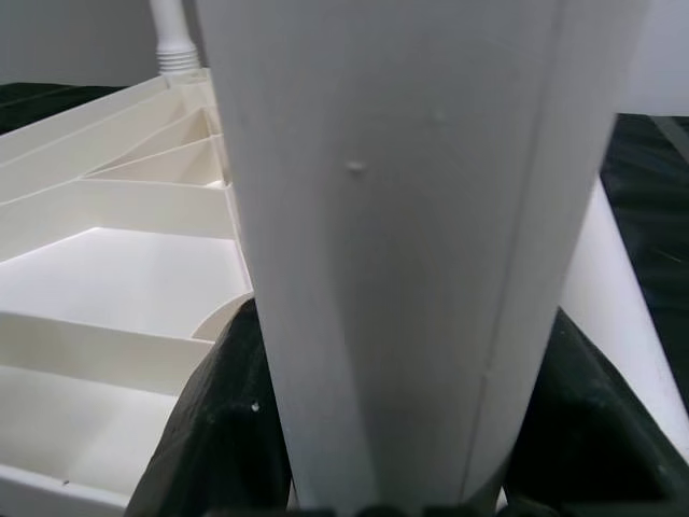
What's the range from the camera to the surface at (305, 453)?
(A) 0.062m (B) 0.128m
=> (A) 0.062m
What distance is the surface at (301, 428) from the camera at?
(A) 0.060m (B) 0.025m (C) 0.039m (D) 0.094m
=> (A) 0.060m
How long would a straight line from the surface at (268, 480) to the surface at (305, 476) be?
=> 0.006m
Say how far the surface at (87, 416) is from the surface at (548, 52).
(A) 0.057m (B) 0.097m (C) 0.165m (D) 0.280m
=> (C) 0.165m
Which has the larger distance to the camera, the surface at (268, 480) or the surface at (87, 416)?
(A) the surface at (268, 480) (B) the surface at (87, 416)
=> (B) the surface at (87, 416)
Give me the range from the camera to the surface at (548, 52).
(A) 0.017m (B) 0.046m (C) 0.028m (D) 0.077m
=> (B) 0.046m
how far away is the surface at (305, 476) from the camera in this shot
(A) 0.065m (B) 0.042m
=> (A) 0.065m
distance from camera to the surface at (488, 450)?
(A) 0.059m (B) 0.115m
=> (A) 0.059m
